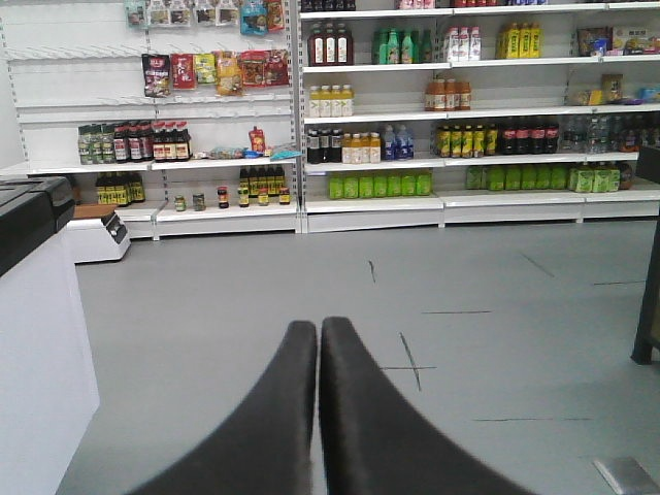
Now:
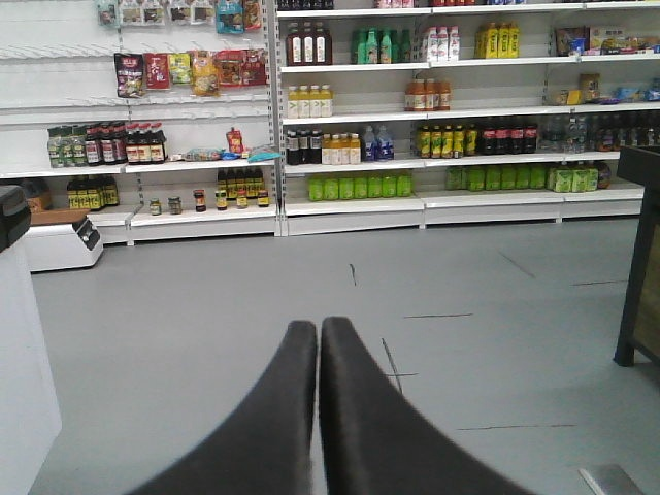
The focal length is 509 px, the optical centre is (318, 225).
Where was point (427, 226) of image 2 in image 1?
[446, 225]
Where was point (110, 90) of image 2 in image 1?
[138, 89]
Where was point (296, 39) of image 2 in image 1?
[318, 40]
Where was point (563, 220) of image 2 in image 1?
[584, 220]
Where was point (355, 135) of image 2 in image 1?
[375, 134]
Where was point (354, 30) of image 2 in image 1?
[375, 31]
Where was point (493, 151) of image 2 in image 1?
[513, 151]
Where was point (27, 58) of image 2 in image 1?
[59, 58]
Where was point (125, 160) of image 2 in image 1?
[151, 157]
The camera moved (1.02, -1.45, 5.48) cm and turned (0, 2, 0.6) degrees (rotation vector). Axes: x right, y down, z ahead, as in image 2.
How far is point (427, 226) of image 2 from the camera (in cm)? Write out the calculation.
Match in image 1: (446, 225)
Lens distortion: small
Corrected for the turn = (446, 225) rotated by (0, -2, -0.6) degrees = (427, 224)
Shift in y = 224 − 226 = -2 px, too small to triangulate
Depth by eye ≈ 326.9 cm
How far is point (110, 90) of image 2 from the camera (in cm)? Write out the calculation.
Match in image 1: (138, 89)
Lens distortion: small
Corrected for the turn = (138, 89) rotated by (0, -2, -0.6) degrees = (116, 89)
Shift in x = 116 − 110 = 6 px, too small to triangulate
Depth by eye ≈ 321.1 cm
